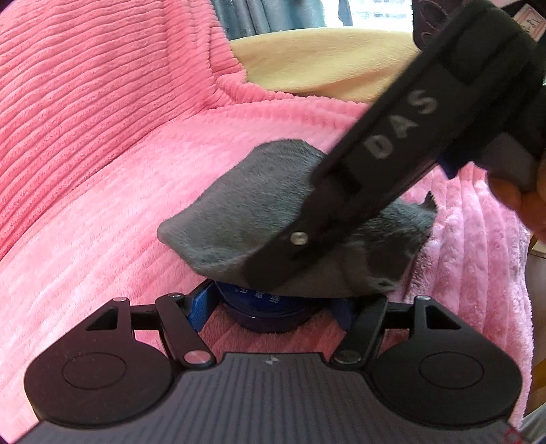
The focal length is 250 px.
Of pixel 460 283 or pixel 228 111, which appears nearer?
pixel 460 283

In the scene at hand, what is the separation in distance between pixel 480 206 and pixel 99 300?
0.303 m

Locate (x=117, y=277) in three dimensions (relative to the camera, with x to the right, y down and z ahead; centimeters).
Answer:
(-11.9, 4.1, 16.4)

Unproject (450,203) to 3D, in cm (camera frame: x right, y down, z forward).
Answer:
(14.8, -1.7, 17.7)

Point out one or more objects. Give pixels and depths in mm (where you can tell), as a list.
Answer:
- round dark-blue container [266,307]: 112 mm
- pink ribbed plush blanket [102,205]: 248 mm
- grey fleecy cloth [238,211]

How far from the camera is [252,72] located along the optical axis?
1.508ft

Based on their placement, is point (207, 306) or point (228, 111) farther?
point (228, 111)

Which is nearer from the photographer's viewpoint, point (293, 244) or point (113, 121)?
point (293, 244)

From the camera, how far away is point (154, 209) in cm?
22.4

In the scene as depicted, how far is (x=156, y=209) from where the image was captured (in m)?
0.224

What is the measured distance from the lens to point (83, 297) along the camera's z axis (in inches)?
5.91

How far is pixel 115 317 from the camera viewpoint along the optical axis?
3.07 inches

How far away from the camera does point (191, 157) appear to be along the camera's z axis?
0.301m

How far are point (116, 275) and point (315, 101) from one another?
34.5 centimetres

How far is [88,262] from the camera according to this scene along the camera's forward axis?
0.178 metres

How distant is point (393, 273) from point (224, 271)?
2.93 inches

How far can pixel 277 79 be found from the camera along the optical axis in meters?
0.442

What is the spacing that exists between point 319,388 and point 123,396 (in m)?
0.047
